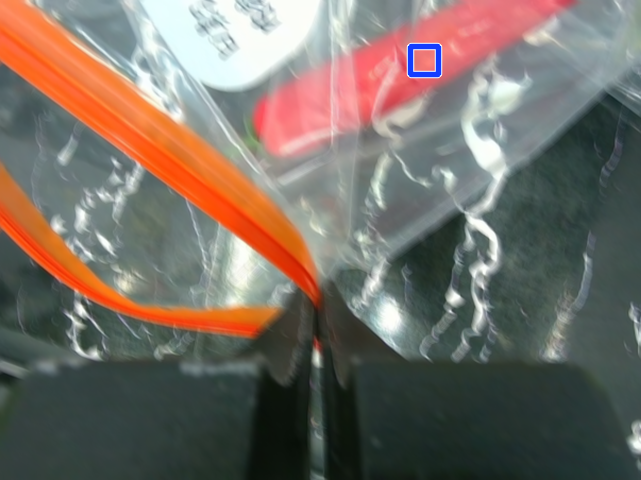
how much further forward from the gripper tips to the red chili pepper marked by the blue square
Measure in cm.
9.7
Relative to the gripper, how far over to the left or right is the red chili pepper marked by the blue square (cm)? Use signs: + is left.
-4.8
